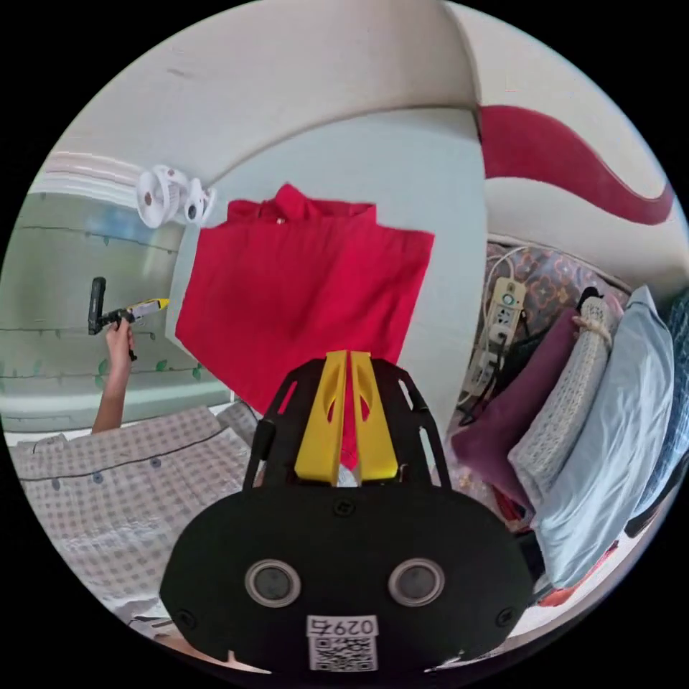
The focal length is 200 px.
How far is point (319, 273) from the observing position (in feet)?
0.883

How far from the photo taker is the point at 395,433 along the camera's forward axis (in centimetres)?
7.0

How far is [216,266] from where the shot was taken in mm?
381

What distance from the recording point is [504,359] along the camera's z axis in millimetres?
331

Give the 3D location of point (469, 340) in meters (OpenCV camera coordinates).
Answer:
(0.137, -0.010, 0.203)

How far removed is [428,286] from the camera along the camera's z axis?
0.725 ft

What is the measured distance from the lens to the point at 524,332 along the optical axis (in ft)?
1.134

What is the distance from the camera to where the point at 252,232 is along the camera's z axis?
1.076 feet

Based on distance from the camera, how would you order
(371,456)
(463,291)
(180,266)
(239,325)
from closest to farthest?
1. (371,456)
2. (463,291)
3. (239,325)
4. (180,266)

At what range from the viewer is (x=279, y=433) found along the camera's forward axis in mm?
70

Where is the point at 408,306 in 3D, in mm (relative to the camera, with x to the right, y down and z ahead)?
(71, -50, 227)

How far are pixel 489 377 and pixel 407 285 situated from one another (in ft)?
0.994

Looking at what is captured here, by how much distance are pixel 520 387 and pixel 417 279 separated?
0.580ft

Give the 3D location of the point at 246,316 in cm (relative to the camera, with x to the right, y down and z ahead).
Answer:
(-17.9, -5.8, 33.3)

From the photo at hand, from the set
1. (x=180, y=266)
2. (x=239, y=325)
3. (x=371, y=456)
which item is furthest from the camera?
(x=180, y=266)

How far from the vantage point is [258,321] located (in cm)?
32.1

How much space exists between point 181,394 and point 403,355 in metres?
1.078

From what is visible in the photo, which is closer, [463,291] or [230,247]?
[463,291]

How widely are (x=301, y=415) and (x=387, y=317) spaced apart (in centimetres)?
18.4

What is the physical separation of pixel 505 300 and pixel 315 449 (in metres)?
0.468

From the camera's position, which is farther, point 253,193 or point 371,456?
point 253,193

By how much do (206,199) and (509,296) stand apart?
867mm

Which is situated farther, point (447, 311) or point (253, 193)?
point (253, 193)
